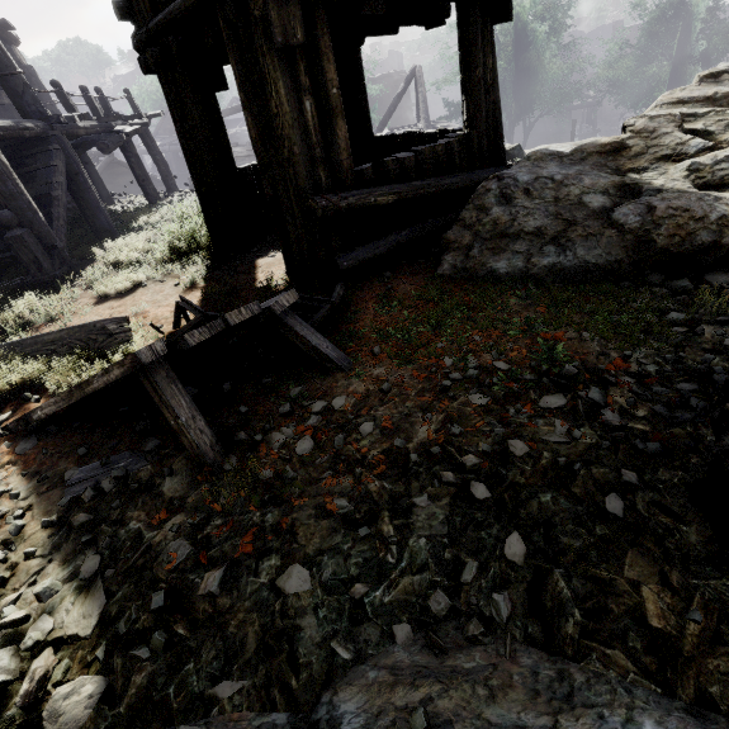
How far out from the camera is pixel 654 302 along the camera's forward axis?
3374 millimetres

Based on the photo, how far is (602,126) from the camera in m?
63.6

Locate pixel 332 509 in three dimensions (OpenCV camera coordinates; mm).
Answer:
(-171, 797, 2244)

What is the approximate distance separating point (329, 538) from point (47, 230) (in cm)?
783

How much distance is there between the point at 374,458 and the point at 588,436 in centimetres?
126

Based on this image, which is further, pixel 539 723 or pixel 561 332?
pixel 561 332

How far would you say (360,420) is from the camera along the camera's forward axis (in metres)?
2.82

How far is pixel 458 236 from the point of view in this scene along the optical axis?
4588 millimetres

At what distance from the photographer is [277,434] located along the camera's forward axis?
2.82 m

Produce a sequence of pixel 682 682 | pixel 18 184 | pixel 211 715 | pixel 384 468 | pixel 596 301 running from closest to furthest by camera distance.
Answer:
pixel 682 682
pixel 211 715
pixel 384 468
pixel 596 301
pixel 18 184

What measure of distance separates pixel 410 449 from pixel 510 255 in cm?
272

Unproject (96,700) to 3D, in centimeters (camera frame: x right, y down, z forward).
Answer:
(-123, 155, 191)

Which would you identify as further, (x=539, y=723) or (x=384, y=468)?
(x=384, y=468)

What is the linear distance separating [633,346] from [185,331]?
407 centimetres

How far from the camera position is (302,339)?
3372 millimetres

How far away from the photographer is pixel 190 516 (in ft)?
8.14

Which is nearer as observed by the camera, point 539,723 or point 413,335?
point 539,723

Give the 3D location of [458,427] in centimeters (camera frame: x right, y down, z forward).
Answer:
(55, 37, 237)

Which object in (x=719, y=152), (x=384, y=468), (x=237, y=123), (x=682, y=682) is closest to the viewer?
(x=682, y=682)

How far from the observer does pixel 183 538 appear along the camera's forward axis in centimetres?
236

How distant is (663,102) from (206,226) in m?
7.19

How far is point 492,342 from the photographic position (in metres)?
3.29

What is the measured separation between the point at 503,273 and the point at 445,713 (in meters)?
3.70
